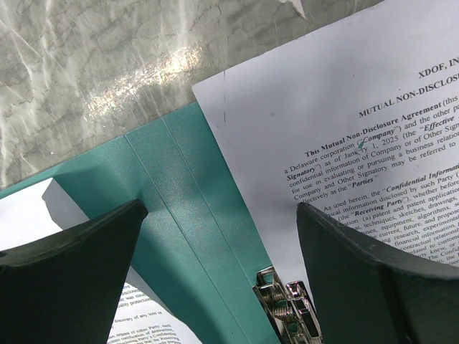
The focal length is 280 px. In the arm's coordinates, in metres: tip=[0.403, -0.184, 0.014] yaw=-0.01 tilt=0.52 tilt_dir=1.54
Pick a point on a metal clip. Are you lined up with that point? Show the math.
Metal clip: pixel (287, 304)
Spot straight below the gripper: (217, 205)
Gap right in the image ~ 0.045 m
Gap up in the image ~ -0.072 m
Image right, in the arm's axes = (cos(yaw), sin(yaw)) = (cos(-0.01), sin(-0.01)) = (1.000, -0.010)
Image up, in the arm's axes = (-sin(yaw), cos(yaw)) = (0.010, 1.000)
Move = gap right * image right + gap up * image up = 0.045 * (1.000, -0.010) + (-0.072) * (0.010, 1.000) = (0.044, -0.072) m
New position = tip + move = (0.403, -0.184) + (0.044, -0.072) = (0.447, -0.256) m
Distance to move = sqrt(0.044**2 + (-0.072)**2) = 0.084 m
Lined up (within 0.02 m)? 0.084 >= 0.02, so no
